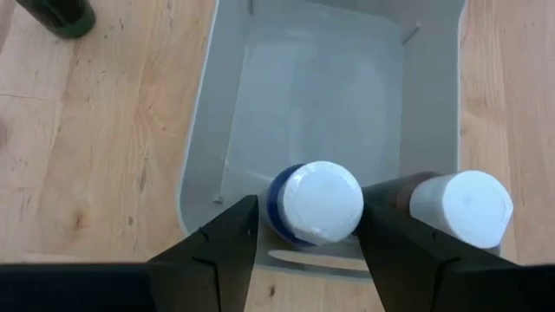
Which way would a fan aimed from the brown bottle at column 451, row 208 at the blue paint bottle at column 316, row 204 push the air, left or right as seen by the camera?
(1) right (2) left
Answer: (2) left
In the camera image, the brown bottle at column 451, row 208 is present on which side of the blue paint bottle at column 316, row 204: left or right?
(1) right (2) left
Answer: (1) right
